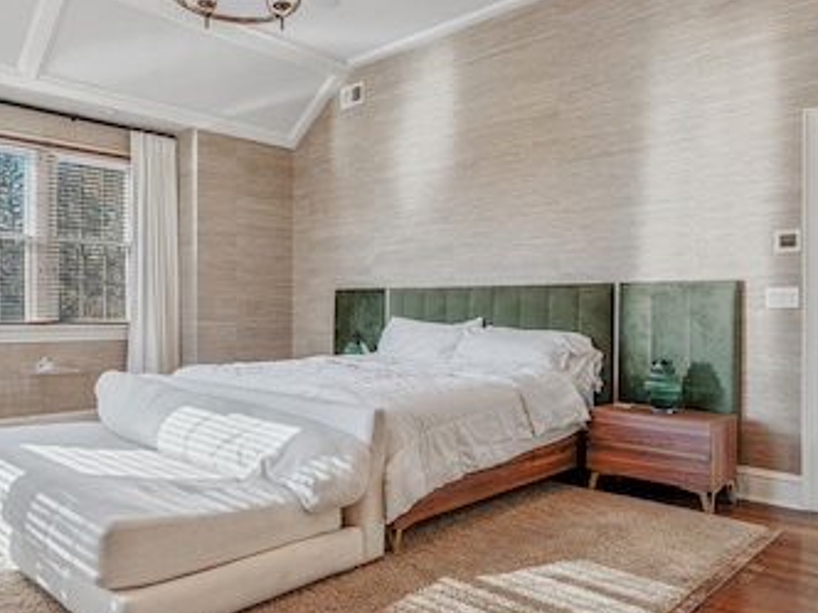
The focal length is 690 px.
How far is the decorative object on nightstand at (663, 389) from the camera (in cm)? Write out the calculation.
Edge pixels: (662, 359), (662, 412)
Real size: about 31.0 cm
Apparent size = 412 - 359 = 53 px
Distance from the camera = focal length * real size / apparent size = 690 * 31.0 / 53 = 403.6 cm
